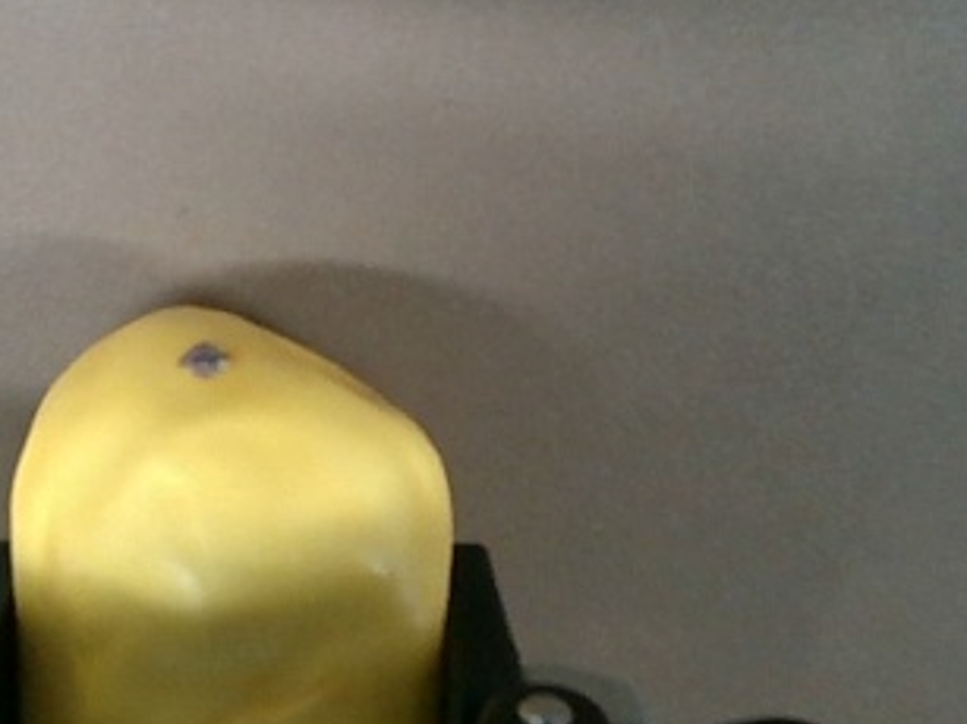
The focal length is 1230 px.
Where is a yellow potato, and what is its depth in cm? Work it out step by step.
Pixel: (228, 517)
Endpoints: (20, 624), (442, 624)
Apparent size = 442 − 20 = 422 px
Actual size ≈ 4.7 cm
Depth = focal length × actual size ÷ apparent size = 1230 × 4.7 ÷ 422 = 13.7 cm
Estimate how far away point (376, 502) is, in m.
0.133
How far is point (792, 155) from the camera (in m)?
0.153
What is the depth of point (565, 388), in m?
0.166
